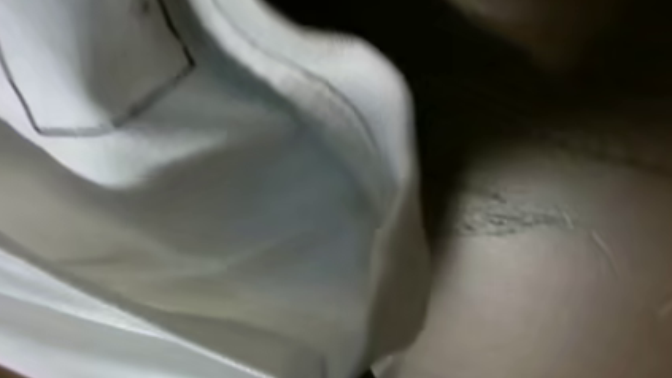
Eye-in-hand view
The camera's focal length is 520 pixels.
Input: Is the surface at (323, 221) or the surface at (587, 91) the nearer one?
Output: The surface at (587, 91).
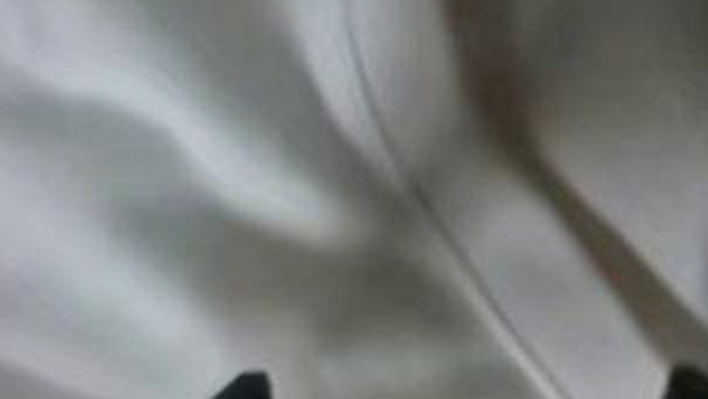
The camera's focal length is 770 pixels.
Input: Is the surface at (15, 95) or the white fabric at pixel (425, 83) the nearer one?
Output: The white fabric at pixel (425, 83).
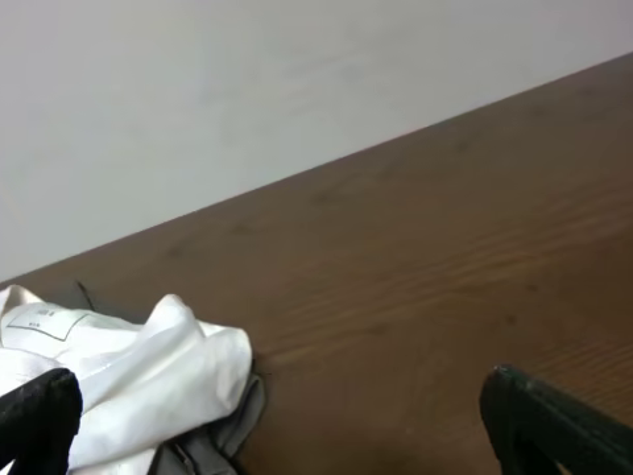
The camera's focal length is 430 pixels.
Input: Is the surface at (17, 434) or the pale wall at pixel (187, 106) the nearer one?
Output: The surface at (17, 434).
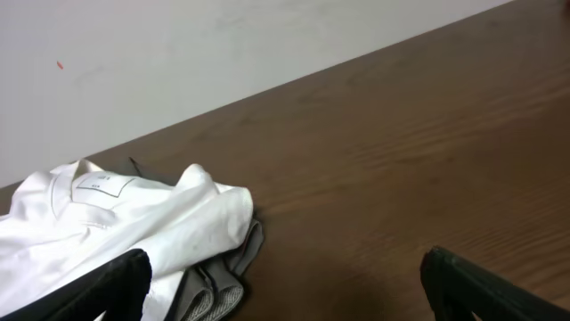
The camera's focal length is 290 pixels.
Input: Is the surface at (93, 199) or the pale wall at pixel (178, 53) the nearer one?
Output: The surface at (93, 199).
